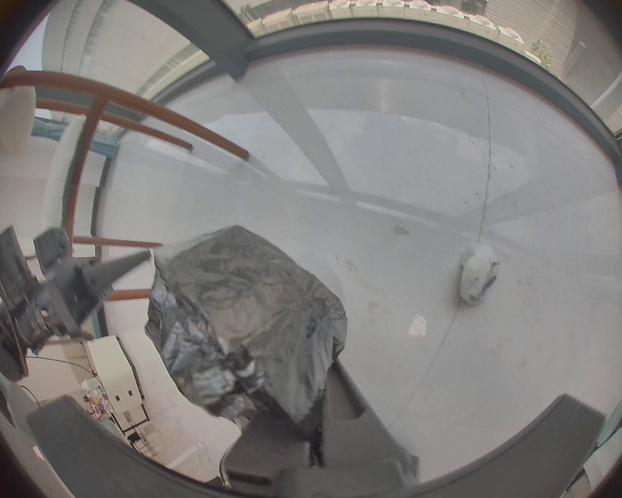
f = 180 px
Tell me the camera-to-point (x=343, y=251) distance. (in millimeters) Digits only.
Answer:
366
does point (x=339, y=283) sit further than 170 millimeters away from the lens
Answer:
yes
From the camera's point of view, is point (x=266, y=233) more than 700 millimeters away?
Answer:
no
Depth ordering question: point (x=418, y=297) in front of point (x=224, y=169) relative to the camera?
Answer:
yes
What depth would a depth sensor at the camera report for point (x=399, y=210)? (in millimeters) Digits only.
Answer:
324
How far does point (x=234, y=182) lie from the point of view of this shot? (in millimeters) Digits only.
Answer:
478
